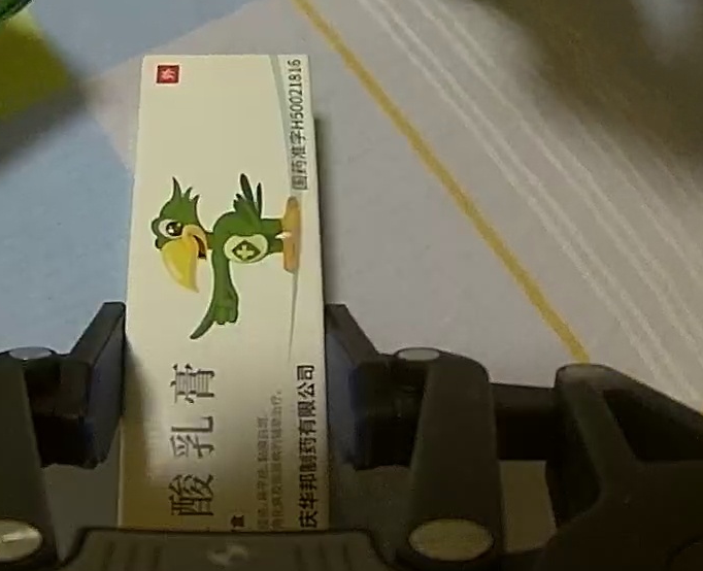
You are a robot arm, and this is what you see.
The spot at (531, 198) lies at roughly twenty centimetres from the camera.
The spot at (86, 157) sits nineteen centimetres from the camera.
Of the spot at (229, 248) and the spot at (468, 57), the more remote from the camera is the spot at (468, 57).
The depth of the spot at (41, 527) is seven centimetres.
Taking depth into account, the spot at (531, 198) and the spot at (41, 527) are sixteen centimetres apart.
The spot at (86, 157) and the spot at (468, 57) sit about eleven centimetres from each other.
